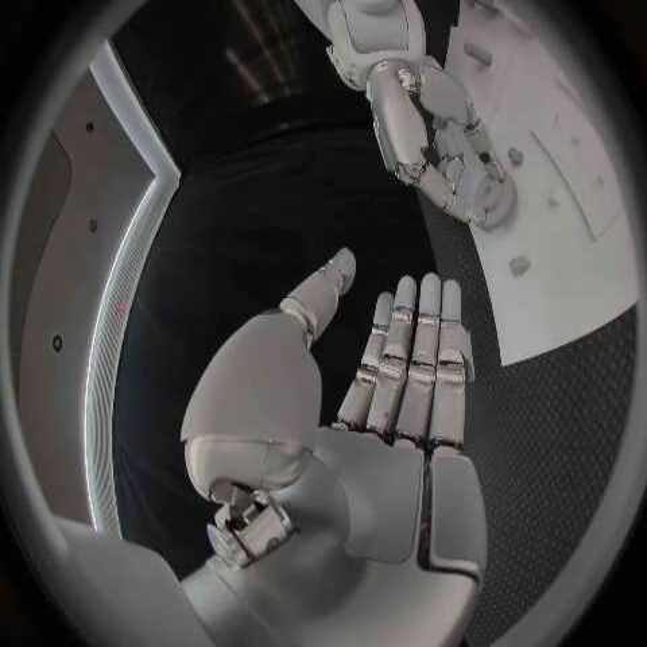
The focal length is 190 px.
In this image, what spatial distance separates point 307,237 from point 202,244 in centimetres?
68.2

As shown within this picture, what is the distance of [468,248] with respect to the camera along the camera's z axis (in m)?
0.246

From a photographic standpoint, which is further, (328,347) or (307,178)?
(307,178)

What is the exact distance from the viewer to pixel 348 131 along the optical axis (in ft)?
4.140

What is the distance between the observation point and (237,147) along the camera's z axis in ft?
4.289

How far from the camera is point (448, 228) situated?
30.7cm

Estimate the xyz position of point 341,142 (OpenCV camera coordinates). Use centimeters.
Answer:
(11.6, -116.1, 119.2)

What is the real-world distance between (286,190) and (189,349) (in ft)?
2.999

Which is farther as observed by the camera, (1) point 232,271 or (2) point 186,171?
(2) point 186,171

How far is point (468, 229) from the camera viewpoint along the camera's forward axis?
0.775 feet

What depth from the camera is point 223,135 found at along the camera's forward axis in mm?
1190

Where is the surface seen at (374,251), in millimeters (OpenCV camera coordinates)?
(219, -270, 817)

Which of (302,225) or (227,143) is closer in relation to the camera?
(302,225)

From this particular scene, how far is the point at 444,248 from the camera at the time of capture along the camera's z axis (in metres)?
0.334

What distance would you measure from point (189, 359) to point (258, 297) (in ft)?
1.366

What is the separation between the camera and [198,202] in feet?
3.660

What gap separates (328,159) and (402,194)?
1.861ft
